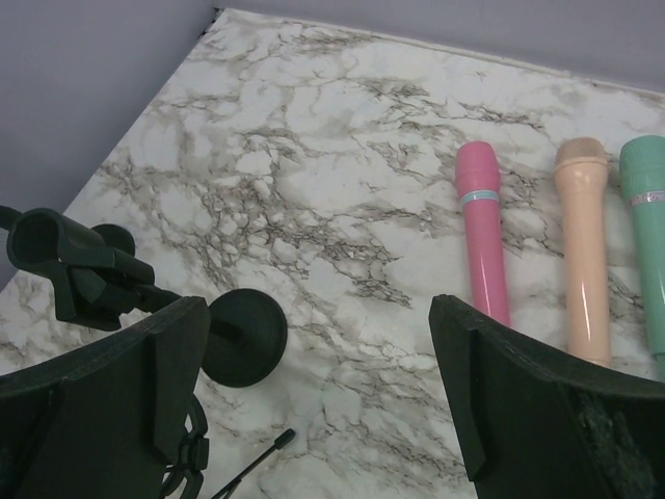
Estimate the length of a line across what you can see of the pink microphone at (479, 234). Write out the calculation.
Actual size ≈ 3.3 cm
Endpoints: (465, 235), (500, 233)
Size in the image = √((500 - 465)² + (235 - 233)²) = 35 px
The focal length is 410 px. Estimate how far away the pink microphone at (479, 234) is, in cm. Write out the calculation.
Depth = focal length × actual size / size in the image = 410 × 3.3 / 35 = 38.7 cm
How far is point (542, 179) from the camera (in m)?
0.433
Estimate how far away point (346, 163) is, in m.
0.513
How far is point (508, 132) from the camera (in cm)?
46.5
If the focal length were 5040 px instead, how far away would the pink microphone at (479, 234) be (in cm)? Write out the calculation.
Depth = focal length × actual size / size in the image = 5040 × 3.3 / 35 = 475.2 cm
